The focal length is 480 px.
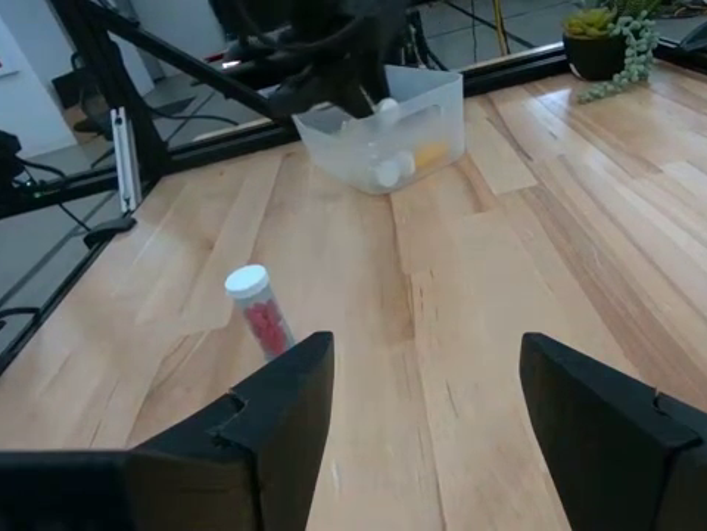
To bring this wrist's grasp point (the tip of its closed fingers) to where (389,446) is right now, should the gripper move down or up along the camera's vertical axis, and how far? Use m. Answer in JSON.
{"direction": "down", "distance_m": 0.073}

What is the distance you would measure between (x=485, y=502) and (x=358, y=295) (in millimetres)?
178

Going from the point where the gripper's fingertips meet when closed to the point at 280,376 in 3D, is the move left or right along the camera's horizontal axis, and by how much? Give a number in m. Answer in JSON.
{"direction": "left", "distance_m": 0.031}

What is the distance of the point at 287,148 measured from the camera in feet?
2.255

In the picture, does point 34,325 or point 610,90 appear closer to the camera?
point 34,325

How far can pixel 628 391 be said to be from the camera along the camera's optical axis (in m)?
0.072

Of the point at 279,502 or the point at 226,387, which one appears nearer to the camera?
the point at 279,502

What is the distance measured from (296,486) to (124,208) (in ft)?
2.147

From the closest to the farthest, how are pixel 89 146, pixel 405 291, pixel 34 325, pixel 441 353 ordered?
1. pixel 441 353
2. pixel 405 291
3. pixel 34 325
4. pixel 89 146

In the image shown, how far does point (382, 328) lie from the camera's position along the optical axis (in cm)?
31.6

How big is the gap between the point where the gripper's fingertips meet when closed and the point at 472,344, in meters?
0.183

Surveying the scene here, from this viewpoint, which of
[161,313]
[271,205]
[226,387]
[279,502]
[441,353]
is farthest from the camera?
[271,205]

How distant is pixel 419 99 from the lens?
1.463ft

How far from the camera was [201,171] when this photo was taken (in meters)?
0.710

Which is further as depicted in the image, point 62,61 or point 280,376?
point 62,61

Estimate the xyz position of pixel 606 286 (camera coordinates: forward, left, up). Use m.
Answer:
(0.289, -0.159, -0.013)

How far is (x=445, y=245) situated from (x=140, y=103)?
0.535 metres

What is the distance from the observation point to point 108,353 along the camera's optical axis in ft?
1.256

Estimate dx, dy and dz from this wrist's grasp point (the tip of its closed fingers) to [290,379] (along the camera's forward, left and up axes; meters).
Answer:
(-0.029, 0.029, 0.000)

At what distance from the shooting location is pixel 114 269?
0.511 m

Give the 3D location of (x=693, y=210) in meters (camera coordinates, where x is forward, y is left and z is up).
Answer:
(0.326, -0.246, 0.040)

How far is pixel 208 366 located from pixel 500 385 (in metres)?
0.197

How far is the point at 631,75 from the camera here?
54.1 cm

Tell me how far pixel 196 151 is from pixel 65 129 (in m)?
5.474

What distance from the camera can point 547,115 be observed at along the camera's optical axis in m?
0.544

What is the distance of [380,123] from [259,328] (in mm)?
234

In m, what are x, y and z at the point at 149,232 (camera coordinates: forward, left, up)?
(0.570, 0.235, 0.038)
